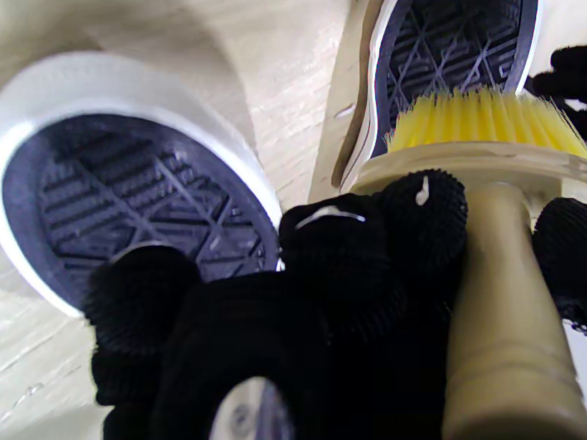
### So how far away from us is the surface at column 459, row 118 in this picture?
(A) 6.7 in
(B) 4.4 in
(B)

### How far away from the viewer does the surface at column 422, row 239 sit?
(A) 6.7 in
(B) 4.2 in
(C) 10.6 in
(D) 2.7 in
(D)

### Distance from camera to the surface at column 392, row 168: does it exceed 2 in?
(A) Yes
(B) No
(A)

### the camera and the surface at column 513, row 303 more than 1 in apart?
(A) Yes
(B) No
(A)

